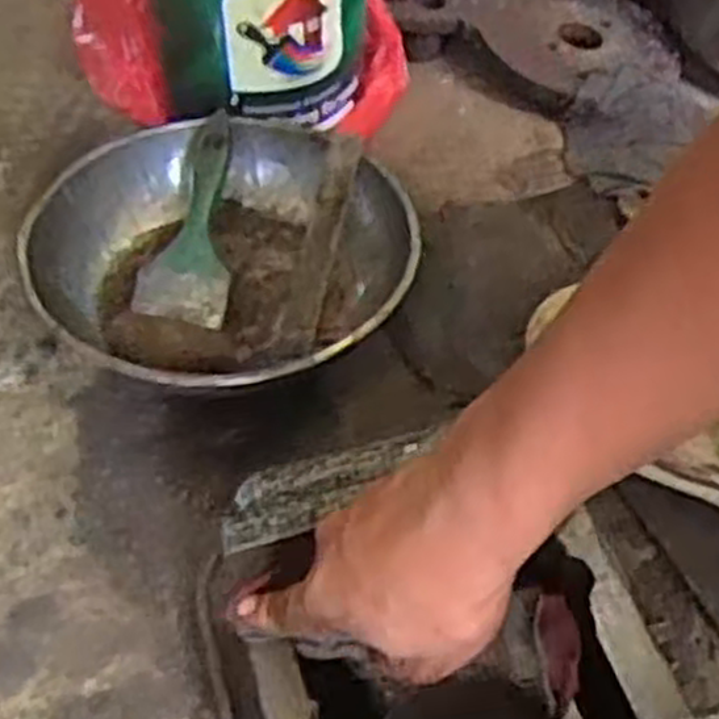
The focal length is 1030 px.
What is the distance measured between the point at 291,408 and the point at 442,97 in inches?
14.56

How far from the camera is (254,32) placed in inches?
29.71

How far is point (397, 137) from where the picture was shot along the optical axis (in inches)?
33.75

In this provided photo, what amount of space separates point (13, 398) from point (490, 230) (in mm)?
343

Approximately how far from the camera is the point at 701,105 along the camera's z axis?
85.2 centimetres

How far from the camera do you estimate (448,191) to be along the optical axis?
2.670 feet

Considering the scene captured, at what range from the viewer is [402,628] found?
37.0 cm

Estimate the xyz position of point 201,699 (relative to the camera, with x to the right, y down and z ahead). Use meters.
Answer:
(-0.080, 0.174, 0.528)

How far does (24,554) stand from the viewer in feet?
1.954

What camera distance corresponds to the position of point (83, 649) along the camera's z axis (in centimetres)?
55.5

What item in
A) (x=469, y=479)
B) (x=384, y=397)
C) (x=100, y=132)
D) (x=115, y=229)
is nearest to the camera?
(x=469, y=479)

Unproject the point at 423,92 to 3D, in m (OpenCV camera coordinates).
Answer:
(0.056, -0.231, 0.897)

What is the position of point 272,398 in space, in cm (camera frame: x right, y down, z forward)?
(-5.5, 2.5, 66.0)

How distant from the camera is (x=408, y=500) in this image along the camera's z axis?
1.191 feet

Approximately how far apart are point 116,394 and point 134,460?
51 millimetres

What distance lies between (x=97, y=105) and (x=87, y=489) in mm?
394

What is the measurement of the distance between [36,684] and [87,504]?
0.112 m

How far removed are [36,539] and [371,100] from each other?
0.463m

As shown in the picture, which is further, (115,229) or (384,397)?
(115,229)

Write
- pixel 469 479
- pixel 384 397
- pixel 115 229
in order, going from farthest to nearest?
1. pixel 115 229
2. pixel 384 397
3. pixel 469 479

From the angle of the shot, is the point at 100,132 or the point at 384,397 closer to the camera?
the point at 384,397

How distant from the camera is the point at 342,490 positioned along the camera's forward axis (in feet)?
1.545
